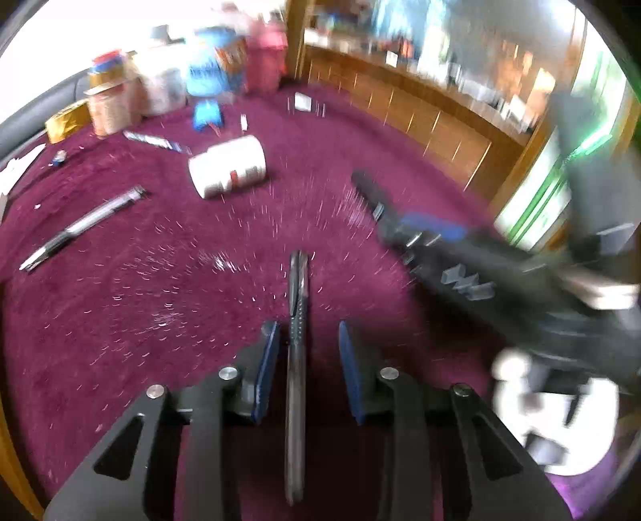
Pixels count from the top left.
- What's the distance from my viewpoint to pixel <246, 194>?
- 20.0 centimetres.
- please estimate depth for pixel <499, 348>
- 15.1 centimetres.
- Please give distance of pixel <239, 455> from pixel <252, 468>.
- 0.9 centimetres.
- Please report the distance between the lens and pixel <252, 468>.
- 8.6 centimetres.
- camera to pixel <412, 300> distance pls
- 16.5 centimetres.
